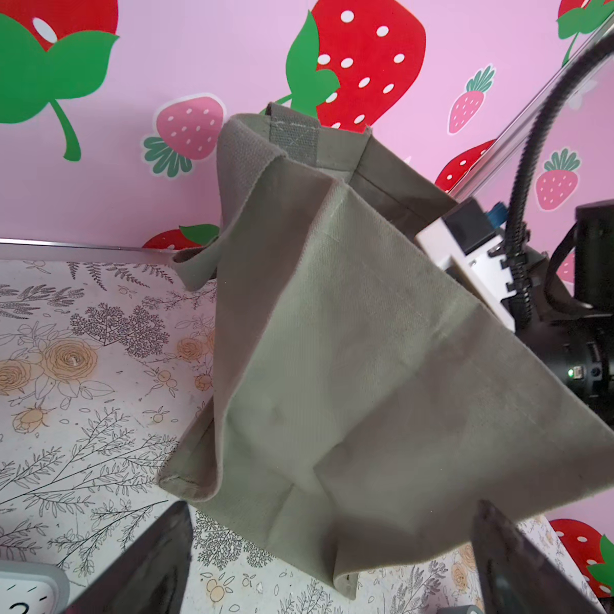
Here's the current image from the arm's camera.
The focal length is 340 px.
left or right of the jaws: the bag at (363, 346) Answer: right
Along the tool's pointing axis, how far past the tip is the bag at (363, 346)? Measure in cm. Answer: 11.7 cm
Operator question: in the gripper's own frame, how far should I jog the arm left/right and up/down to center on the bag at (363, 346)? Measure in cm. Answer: right by 1.6 cm, down by 2.1 cm
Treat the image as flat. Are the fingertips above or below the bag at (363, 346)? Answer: below
